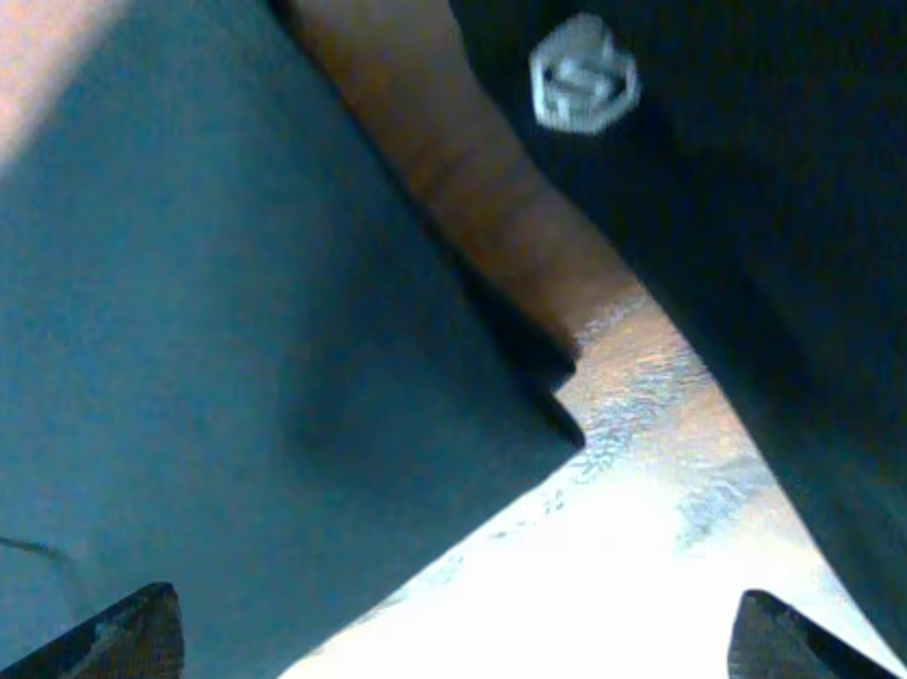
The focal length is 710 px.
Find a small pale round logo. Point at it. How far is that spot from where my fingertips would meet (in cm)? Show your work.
Where the fingertips would meet: at (455, 643), depth ≈ 9.5 cm
Small pale round logo: at (585, 85), depth ≈ 10.9 cm
Forward = object depth − fingertip depth = 10.9 − 9.5 = 1.4 cm
Right of the fingertips ≈ 2.0 cm
Down from the fingertips ≈ -8.2 cm
Straight-line distance = √(forward² + right² + down²) = √(1.4² + 2.0² + (-8.2)²) = 8.6 cm
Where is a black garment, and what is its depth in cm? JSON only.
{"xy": [864, 191], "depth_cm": 9.8}
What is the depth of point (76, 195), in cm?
16.2
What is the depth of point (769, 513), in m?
0.13
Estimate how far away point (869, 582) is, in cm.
12.1
